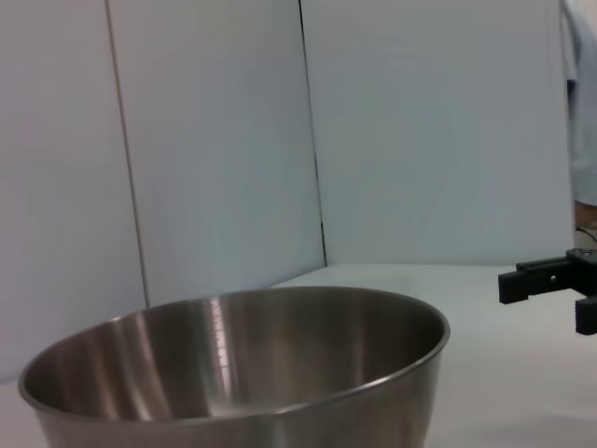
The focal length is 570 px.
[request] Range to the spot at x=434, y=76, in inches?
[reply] 33.7
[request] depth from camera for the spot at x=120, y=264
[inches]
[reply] 26.0
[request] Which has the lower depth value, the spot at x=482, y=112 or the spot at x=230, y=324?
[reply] spot at x=230, y=324
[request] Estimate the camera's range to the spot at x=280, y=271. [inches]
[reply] 35.3
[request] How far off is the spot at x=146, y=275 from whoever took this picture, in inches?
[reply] 27.1
